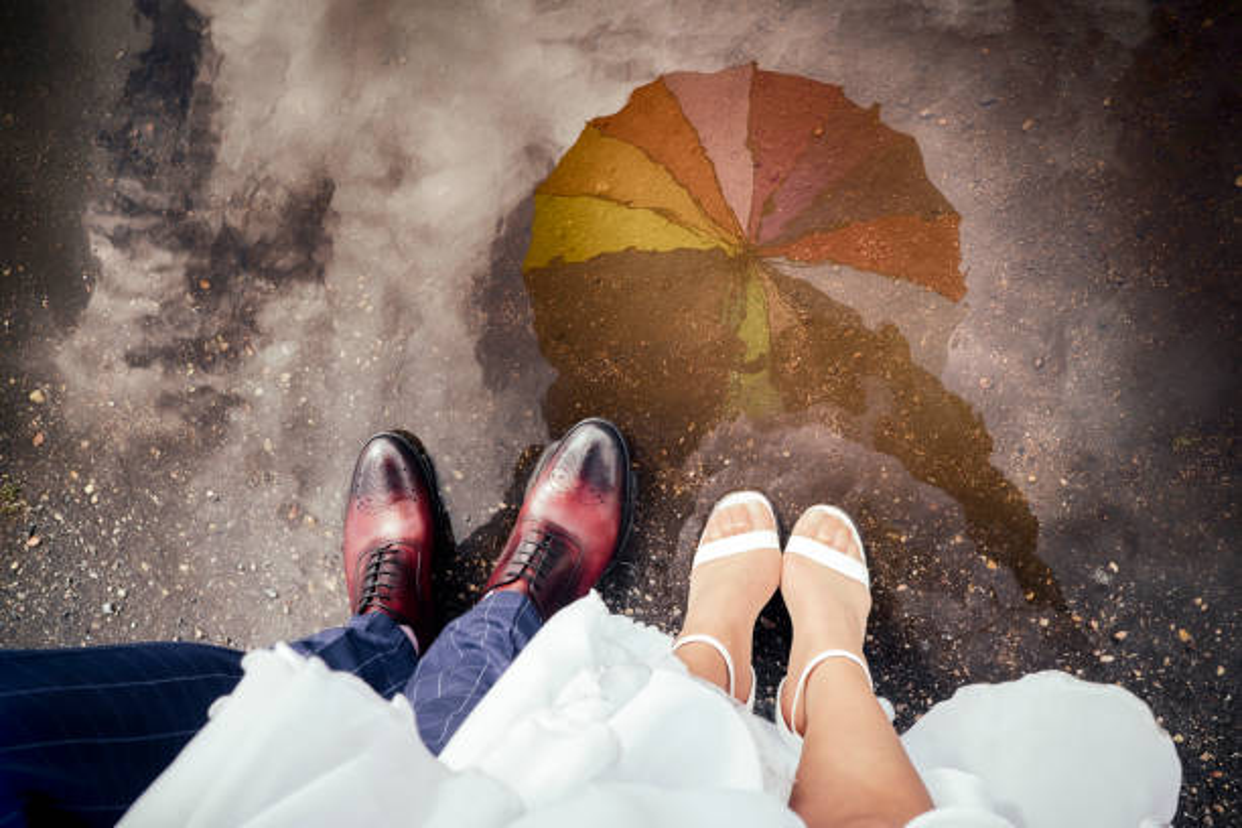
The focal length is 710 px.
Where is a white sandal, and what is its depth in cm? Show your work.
Location: (822, 656)
Edge pixels: (796, 747), (841, 510)
Apparent size = √((841 - 796)² + (747 - 510)²) = 241 px
Real size ≈ 22.7 cm
Distance = focal length · real size / apparent size = 710 · 22.7 / 241 = 66.9 cm
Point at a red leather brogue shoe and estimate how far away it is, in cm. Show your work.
Location: (394, 532)
Edge pixels: (390, 433), (421, 650)
Apparent size = √((421 - 390)² + (650 - 433)²) = 219 px
Real size ≈ 22.3 cm
Distance = focal length · real size / apparent size = 710 · 22.3 / 219 = 72.3 cm
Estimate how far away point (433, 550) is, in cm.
74.0
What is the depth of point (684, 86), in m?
0.725
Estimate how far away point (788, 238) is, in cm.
70.3
